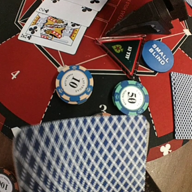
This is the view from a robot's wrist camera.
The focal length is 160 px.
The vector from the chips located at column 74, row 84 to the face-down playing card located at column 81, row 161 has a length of 117 mm.
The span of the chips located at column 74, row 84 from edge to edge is 39 mm.
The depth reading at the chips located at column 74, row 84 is 159 mm.
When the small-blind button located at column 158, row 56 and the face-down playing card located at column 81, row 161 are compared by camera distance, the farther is the small-blind button.
